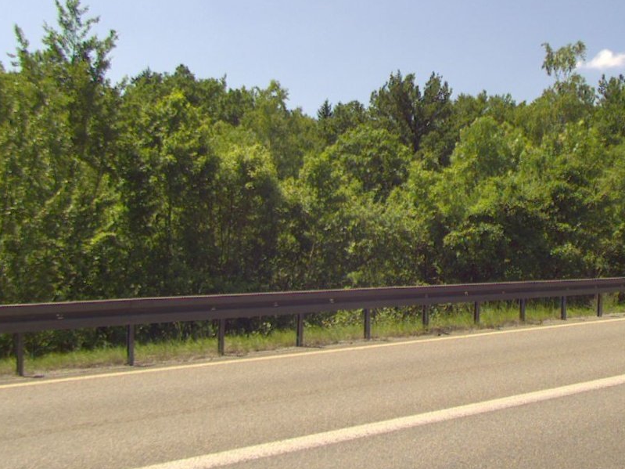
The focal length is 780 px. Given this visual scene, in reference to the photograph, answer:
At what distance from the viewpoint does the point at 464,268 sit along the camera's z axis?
22137 millimetres

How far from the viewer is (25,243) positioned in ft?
57.1

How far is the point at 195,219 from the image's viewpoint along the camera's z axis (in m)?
21.0

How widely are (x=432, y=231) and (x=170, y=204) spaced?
733 centimetres

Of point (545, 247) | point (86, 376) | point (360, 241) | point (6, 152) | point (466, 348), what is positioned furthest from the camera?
point (545, 247)

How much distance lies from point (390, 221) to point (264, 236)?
11.9ft

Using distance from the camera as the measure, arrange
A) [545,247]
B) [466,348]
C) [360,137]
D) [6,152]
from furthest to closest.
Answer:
[360,137] > [545,247] > [6,152] > [466,348]

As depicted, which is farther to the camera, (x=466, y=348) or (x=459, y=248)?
(x=459, y=248)

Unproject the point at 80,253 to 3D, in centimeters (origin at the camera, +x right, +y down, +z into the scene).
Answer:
(-568, 45, 1945)

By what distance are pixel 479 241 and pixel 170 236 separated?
8579 mm

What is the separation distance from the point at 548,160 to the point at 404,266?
7.25 meters

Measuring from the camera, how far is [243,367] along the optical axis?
9.14m

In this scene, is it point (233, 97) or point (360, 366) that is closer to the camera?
point (360, 366)

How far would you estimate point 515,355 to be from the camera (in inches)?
397

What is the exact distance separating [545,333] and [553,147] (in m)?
13.6

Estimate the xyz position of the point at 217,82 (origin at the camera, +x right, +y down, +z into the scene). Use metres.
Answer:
(-6.22, -9.68, 52.06)

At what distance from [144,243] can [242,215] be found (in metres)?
3.30

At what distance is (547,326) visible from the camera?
44.2 feet

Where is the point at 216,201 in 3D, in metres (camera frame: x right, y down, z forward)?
(-2.77, -0.92, 22.87)

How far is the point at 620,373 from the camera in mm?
8733

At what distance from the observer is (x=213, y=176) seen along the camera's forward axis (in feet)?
70.7

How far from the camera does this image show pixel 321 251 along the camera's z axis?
22.0m

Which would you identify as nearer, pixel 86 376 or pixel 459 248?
pixel 86 376
